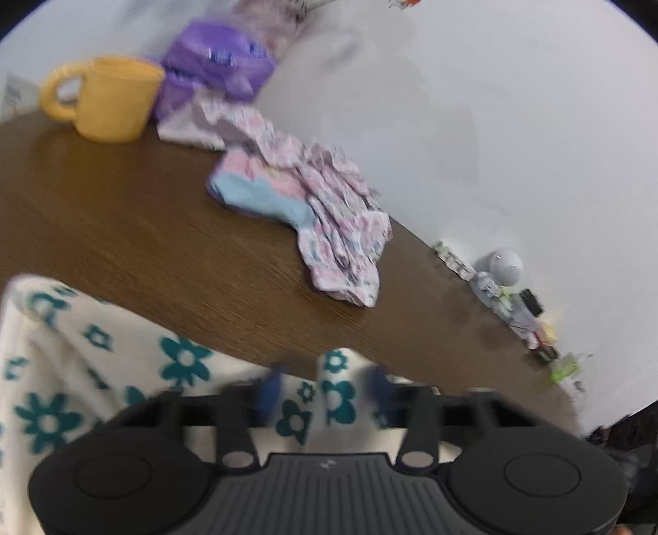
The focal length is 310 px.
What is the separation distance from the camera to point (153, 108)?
28.0 centimetres

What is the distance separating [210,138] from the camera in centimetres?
32.2

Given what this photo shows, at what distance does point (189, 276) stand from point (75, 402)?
0.403 ft

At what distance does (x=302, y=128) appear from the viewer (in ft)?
1.706

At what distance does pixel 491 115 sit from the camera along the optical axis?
0.456 m

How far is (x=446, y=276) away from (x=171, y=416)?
1.875ft

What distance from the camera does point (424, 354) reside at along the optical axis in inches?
12.58

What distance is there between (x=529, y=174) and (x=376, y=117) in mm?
353

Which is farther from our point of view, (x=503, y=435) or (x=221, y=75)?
(x=221, y=75)

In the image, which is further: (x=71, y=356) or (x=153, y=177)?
(x=153, y=177)

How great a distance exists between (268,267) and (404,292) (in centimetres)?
20.4

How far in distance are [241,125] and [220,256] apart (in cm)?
19.2

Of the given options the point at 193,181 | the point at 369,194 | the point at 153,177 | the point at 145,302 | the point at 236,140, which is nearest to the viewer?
the point at 145,302

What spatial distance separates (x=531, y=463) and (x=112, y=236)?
24.7 cm

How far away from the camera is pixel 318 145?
37.7 cm

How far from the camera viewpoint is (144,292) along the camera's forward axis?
0.167 m

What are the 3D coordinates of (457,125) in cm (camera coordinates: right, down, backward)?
(25.0, -33.2, -48.5)

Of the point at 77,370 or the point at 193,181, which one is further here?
the point at 193,181

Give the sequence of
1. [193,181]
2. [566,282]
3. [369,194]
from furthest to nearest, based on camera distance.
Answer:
[566,282], [369,194], [193,181]

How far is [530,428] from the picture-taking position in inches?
2.43

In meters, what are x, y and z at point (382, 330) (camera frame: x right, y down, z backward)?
(0.055, 0.033, -0.301)

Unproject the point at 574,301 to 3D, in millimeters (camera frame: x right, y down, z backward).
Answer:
(731, 12, -687)

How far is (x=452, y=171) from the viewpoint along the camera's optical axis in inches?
21.39
